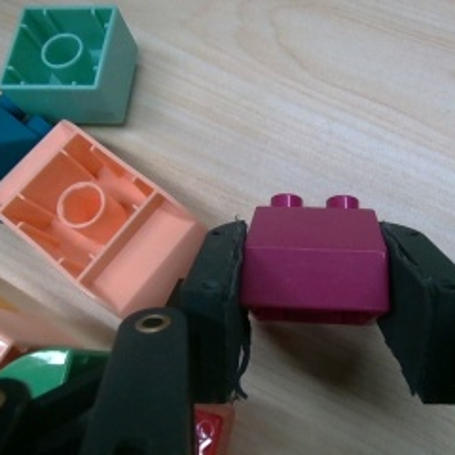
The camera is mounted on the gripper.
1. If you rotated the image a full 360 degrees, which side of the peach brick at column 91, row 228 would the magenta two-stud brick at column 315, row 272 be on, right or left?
Right.
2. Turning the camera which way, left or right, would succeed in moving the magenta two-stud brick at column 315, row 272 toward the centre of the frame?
Right.
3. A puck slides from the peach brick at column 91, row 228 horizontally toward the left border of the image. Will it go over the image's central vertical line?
No.
